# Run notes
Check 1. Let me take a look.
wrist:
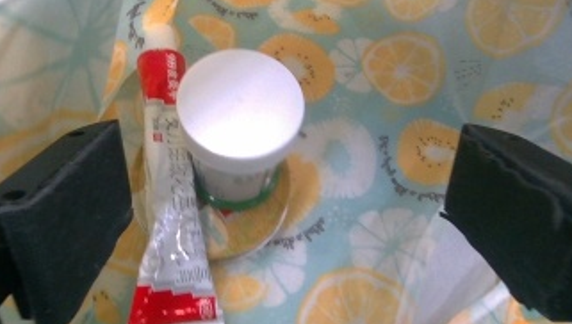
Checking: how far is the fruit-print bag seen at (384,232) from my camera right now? about 0.191 m
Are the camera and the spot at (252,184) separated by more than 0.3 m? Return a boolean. false
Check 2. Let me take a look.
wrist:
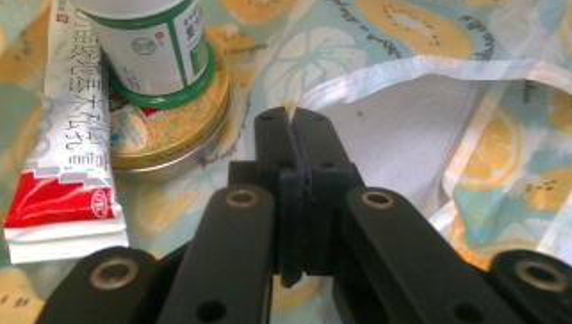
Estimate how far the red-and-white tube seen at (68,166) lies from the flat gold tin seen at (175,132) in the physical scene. about 0.040 m
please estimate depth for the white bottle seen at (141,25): about 0.107 m
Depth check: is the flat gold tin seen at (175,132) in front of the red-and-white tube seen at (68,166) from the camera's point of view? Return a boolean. false
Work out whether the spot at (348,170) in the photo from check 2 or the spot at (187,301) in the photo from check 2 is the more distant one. the spot at (348,170) in the photo from check 2
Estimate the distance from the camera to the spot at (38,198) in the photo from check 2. about 0.111 m
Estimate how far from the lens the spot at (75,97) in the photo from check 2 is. about 0.121 m
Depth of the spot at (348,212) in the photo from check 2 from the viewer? about 0.081 m
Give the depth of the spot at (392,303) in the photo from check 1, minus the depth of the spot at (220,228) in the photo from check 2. 0.101 m
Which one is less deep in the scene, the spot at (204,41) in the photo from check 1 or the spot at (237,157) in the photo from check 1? the spot at (237,157) in the photo from check 1
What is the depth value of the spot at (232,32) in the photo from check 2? about 0.203 m
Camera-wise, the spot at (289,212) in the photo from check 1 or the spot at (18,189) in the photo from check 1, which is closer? the spot at (18,189) in the photo from check 1
